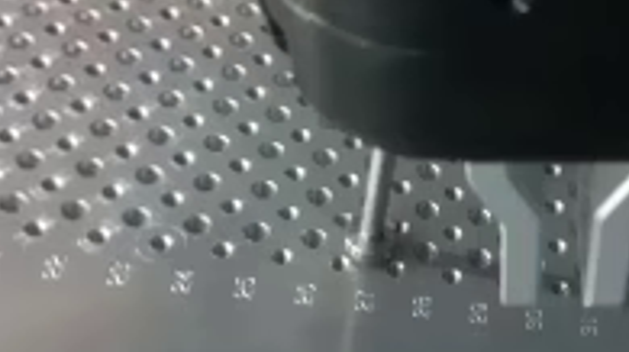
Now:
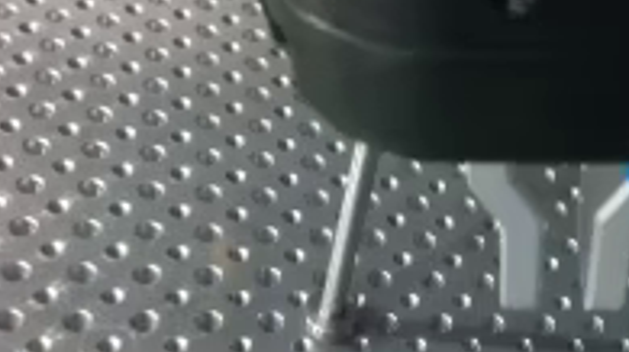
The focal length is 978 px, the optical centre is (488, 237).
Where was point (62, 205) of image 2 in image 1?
[143, 113]
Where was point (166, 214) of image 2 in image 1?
[235, 130]
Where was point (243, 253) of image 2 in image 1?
[301, 173]
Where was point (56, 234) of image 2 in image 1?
[132, 138]
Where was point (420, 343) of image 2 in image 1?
[456, 275]
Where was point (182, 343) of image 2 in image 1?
[229, 249]
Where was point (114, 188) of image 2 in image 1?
[192, 102]
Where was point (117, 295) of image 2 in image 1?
[178, 199]
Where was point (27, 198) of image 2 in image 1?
[112, 104]
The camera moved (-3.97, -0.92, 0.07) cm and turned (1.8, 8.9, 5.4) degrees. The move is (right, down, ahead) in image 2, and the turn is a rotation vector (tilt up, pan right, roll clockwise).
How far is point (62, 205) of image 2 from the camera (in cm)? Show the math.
Same point in image 1: (143, 113)
Lens distortion: small
With the camera's turn undone = (143, 113) rotated by (-1.8, -8.9, -5.4) degrees = (-47, 179)
Shift in x = -47 - 62 = -109 px
Pixels from centre = -47 - 488 = -535 px
Depth = (focal length × move right - pixels from centre × move ahead) / shift = (978 × (-3.97) - (-535) × 0.07) / (-109) = (-3882.66 - (-37.45)) / (-109) = -3845.21 / (-109) = 35.3 cm
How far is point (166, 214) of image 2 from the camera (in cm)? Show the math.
Same point in image 1: (235, 130)
Lens distortion: small
With the camera's turn undone = (235, 130) rotated by (-1.8, -8.9, -5.4) degrees = (58, 189)
Shift in x = 58 - 166 = -108 px
Pixels from centre = 58 - 488 = -430 px
Depth = (focal length × move right - pixels from centre × move ahead) / shift = (978 × (-3.97) - (-430) × 0.07) / (-108) = (-3882.66 - (-30.1)) / (-108) = -3852.56 / (-108) = 35.7 cm
